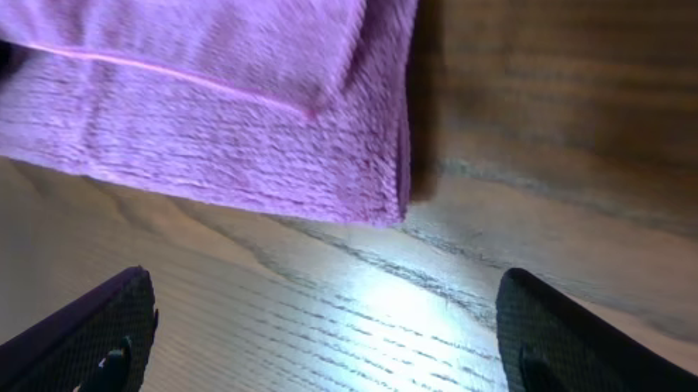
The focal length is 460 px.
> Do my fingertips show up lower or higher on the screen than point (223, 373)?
Higher
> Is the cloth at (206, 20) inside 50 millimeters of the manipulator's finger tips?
No
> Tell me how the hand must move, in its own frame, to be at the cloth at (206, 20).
45 millimeters to the left, 38 millimeters up and 109 millimeters forward
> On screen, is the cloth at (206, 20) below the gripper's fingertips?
No
